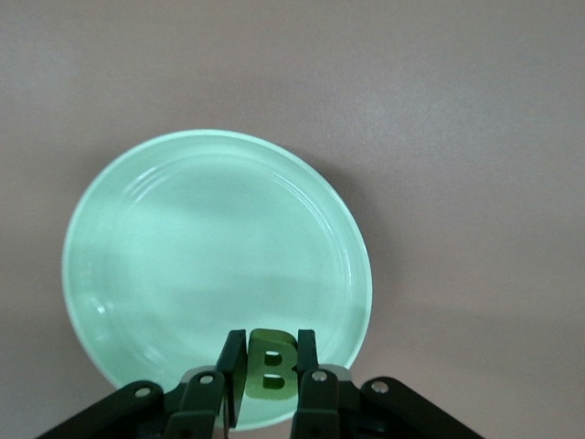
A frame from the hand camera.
1. Pixel 372,394 or the green plate at 211,273: which one is farther away from the camera?
green plate at 211,273
2. Could you estimate how far pixel 11,262 is from the camera, in cm?
25.8
3. Length of the straight line joining the green plate at 211,273 and pixel 236,178, in cm?
6.8
4. What's the distance between pixel 306,280 and pixel 11,262, in cm?
21.8
5. I'm wondering how far pixel 567,324 is from pixel 372,394. [cm]
20.3
6. What's the distance from my viewpoint to pixel 567,324, in cm?
23.2
7. I need the actual distance from pixel 440,240 to pixel 42,217, not the on-screen one. [cm]
27.5
